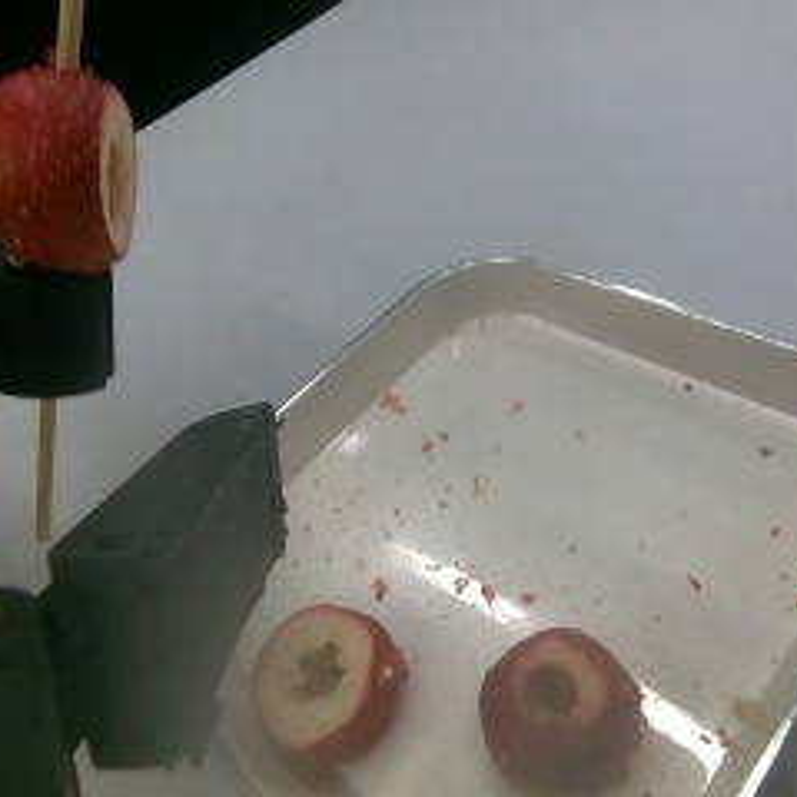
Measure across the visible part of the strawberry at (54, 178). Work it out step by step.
Real span ≈ 2.9 cm
Edge pixels: (54, 71), (54, 267)
Span in the image = 267 - 71 = 196 px
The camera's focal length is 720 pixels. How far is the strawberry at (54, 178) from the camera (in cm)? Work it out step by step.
Distance from the camera = focal length * real span / span in the image = 720 * 2.9 / 196 = 10.7 cm
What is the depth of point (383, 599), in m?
0.175
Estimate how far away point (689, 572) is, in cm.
16.0
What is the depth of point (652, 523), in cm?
17.1
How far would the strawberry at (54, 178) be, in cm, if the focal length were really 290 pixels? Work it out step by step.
Distance from the camera = focal length * real span / span in the image = 290 * 2.9 / 196 = 4.3 cm
